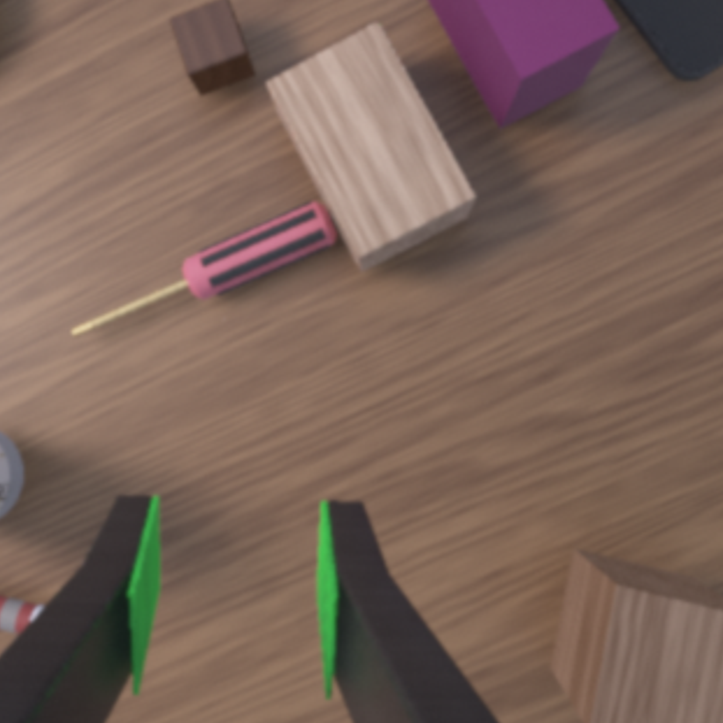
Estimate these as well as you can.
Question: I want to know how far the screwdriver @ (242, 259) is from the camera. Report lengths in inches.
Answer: About 14.5 inches.

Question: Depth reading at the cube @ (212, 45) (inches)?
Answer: About 14.3 inches.

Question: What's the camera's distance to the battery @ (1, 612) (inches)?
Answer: About 14.7 inches.

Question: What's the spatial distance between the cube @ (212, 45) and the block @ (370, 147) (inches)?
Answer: About 3.6 inches.

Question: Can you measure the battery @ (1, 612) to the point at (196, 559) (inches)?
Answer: About 3.7 inches.

